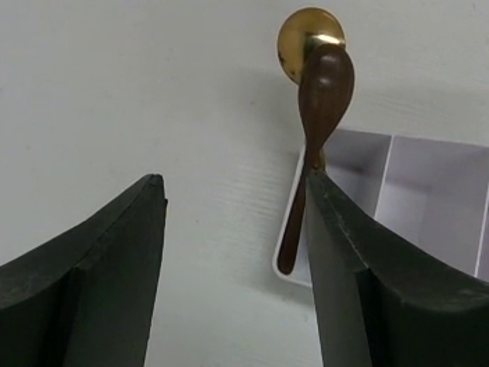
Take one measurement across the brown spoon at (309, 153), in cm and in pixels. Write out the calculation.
Actual size: about 15.0 cm
Edges: (280, 270), (337, 44)
Size in the image = sqrt((337 - 280)^2 + (270 - 44)^2) = 233 px
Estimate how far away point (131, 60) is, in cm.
42.7
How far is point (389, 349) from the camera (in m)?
0.061
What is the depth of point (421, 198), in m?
0.391
